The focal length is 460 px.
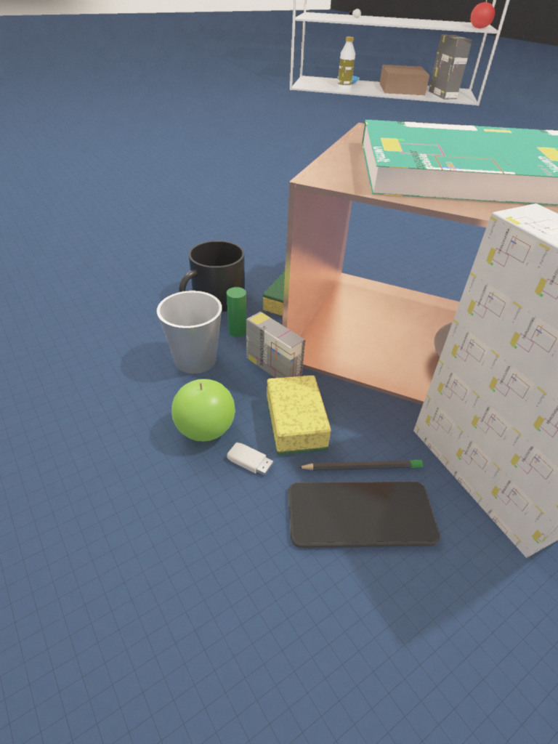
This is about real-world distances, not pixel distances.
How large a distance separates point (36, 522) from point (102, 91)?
6.278 ft

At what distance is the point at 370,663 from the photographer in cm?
38.0

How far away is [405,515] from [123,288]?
0.58 meters

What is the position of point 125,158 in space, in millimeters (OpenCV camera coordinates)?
(-422, -588, 1259)

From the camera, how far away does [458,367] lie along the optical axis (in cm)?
46.4

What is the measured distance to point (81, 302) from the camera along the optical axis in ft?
2.45

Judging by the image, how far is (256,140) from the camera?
141.6 cm

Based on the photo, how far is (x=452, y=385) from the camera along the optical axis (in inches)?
18.92

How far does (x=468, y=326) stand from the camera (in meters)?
0.44

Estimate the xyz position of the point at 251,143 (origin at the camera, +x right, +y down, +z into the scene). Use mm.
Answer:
(-83, -695, 1393)

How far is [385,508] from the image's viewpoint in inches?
18.79

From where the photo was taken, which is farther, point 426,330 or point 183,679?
point 426,330

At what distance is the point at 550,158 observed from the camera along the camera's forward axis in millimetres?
486

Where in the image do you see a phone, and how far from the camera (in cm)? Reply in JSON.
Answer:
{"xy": [361, 514], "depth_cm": 47.1}

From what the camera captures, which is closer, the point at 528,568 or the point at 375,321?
the point at 528,568

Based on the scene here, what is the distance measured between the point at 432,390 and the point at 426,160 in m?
0.24

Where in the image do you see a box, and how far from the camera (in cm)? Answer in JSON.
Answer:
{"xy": [274, 346], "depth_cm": 59.5}

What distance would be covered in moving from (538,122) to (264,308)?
5.249 ft
